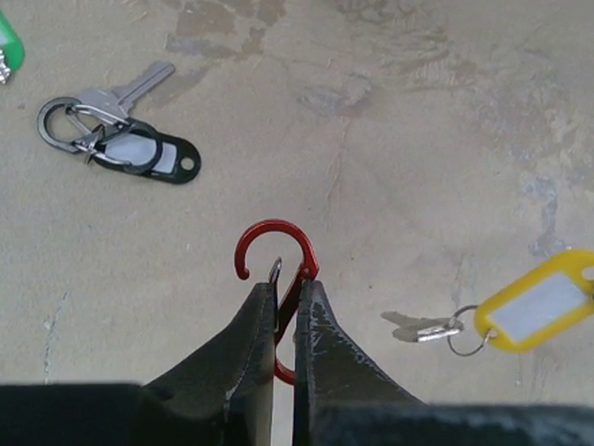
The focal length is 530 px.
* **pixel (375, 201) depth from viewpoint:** 28.0 centimeters.
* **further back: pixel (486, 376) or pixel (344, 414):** Pixel (486, 376).
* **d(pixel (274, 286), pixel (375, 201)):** 15.0 centimeters.
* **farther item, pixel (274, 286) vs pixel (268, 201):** Pixel (268, 201).
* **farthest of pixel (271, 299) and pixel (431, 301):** Pixel (431, 301).
